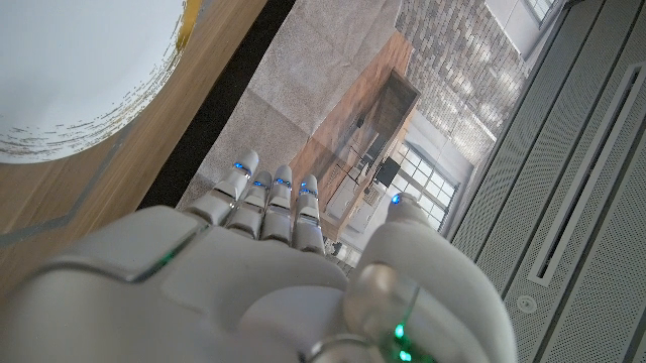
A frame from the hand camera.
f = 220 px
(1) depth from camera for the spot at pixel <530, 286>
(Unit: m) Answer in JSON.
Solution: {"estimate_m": 1.078}
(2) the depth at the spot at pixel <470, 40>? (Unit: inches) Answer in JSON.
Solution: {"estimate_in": 28.8}
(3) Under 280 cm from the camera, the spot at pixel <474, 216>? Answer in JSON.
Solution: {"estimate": true}
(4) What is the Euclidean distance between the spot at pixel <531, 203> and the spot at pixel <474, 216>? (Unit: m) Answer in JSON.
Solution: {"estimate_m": 0.288}
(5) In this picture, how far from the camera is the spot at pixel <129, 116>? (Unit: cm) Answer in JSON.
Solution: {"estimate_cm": 28.2}
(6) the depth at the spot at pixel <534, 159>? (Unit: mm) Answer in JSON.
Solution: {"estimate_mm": 1335}
